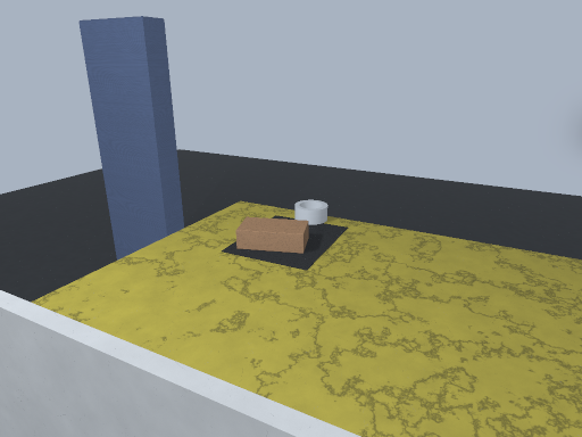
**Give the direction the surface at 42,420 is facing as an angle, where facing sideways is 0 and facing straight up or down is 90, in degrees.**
0

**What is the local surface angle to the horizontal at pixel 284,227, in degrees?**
1

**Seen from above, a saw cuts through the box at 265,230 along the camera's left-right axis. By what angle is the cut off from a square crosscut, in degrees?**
80

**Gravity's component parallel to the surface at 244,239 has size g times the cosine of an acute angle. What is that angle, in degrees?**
0

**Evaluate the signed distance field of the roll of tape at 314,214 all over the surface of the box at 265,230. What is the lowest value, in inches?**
4.3

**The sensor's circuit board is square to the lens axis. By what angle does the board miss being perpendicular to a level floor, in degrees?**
20

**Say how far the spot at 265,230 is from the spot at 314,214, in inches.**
9.2

